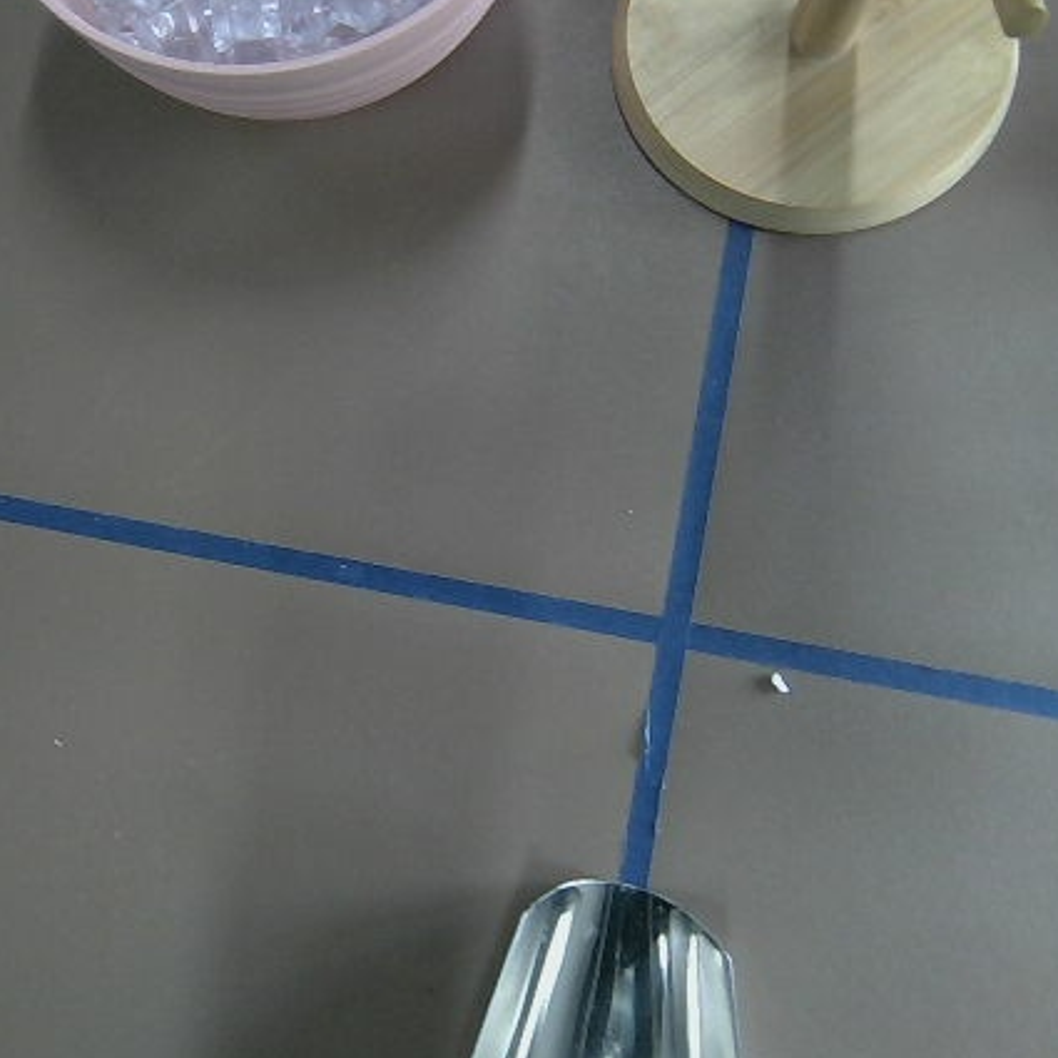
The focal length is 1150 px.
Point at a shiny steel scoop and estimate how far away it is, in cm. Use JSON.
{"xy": [608, 1016], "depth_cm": 37.8}
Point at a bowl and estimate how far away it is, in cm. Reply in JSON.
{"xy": [339, 80], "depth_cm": 38.3}
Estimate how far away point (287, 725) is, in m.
0.422
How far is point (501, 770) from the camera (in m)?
0.412
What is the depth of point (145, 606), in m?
0.435
